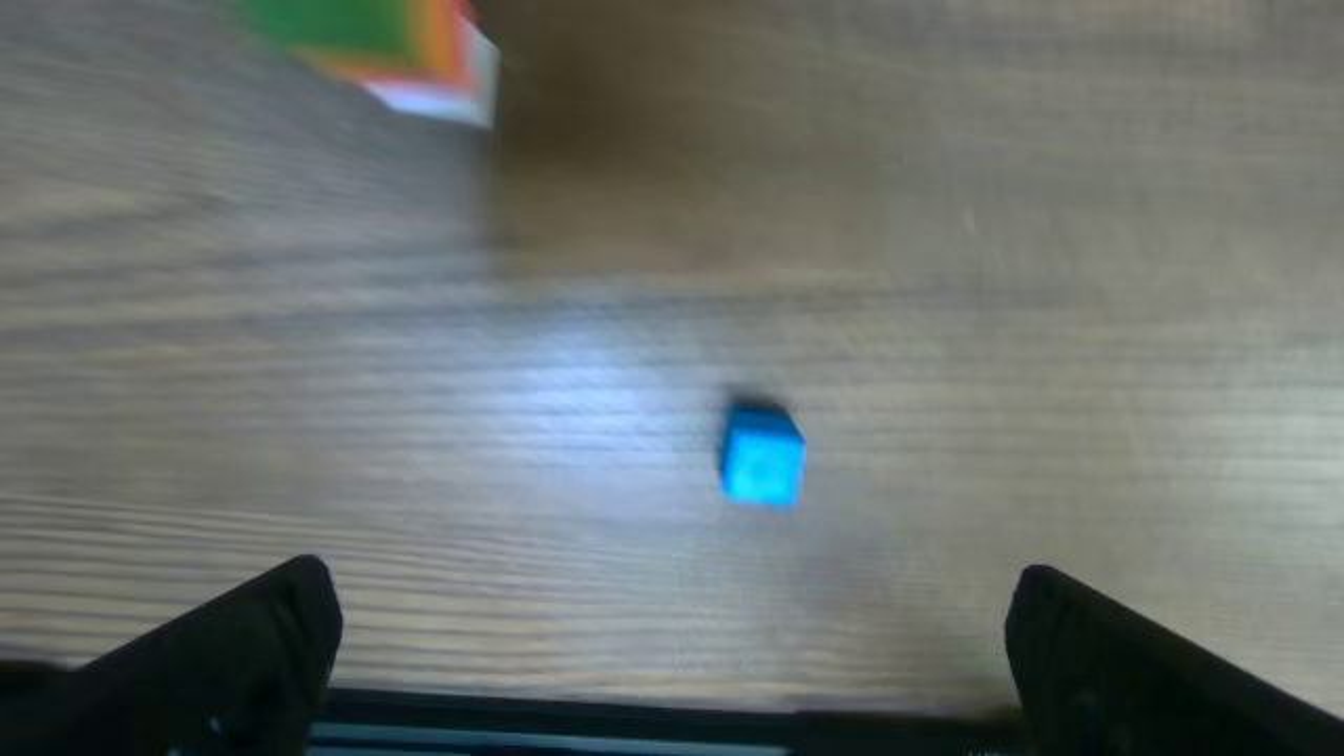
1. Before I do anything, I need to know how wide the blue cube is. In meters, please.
0.028
